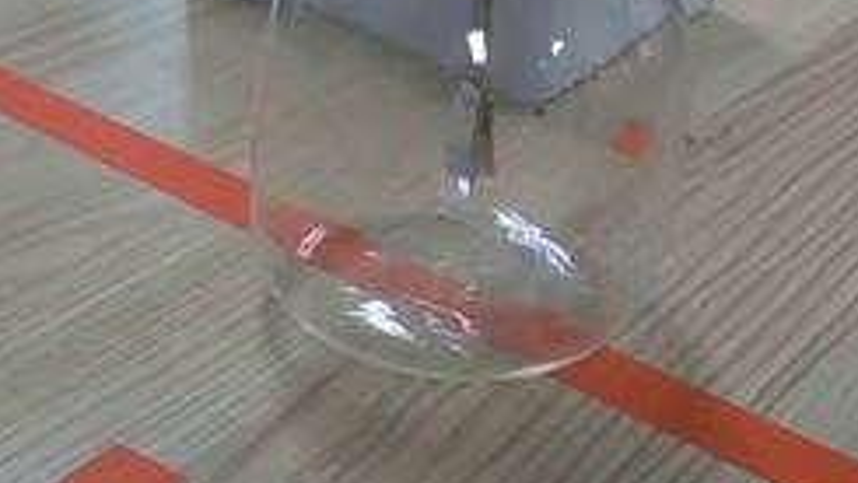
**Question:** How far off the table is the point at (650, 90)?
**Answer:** It's 2.8in up.

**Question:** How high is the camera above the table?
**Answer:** The camera is at 7.1in.

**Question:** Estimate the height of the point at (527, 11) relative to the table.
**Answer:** It's 3.4in up.

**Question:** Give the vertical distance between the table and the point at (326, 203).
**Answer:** It's 1.8in up.

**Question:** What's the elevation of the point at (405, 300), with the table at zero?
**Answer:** It's 1.2in up.

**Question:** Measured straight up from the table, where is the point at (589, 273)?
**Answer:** It's 1.5in up.

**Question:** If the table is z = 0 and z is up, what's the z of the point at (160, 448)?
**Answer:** It's 0.0in up.

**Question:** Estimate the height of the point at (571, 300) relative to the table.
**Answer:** Its height is 1.3in.

